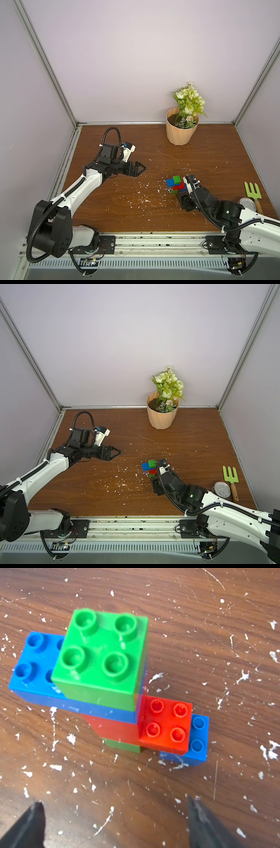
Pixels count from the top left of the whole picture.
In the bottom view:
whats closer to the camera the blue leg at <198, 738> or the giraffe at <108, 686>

The giraffe.

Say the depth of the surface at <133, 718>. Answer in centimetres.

9.3 centimetres.

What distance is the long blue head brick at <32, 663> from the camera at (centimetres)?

9.6 centimetres.

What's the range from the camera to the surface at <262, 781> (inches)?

7.6 inches.

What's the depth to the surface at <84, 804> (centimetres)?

18.6 centimetres.

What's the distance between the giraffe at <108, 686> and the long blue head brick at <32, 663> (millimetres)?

49 millimetres.

